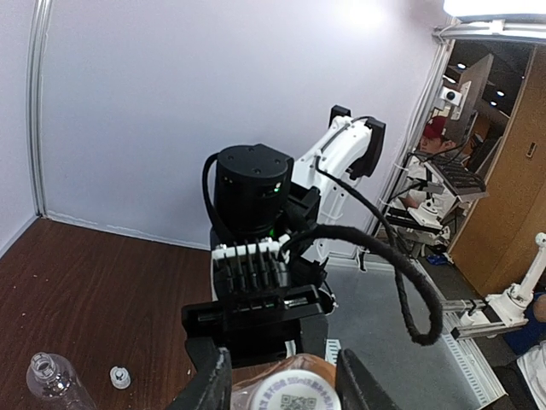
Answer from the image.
Operator: After turning the image 90 degrees counterclockwise, is the white cap at (291, 389) above or below the bottle at (54, 382)?
Options: below | above
Robot: above
Operator: Facing the camera, which way do I nudge the white cap at (291, 389) so it gets nearer the bottle at (54, 382), my right or left?
Options: left | right
Robot: right
Operator: Does `assert z(the bottle at (54, 382)) >= z(the white cap at (291, 389))` pass, with z the distance along the camera's optical axis?
Options: no | yes
Robot: yes
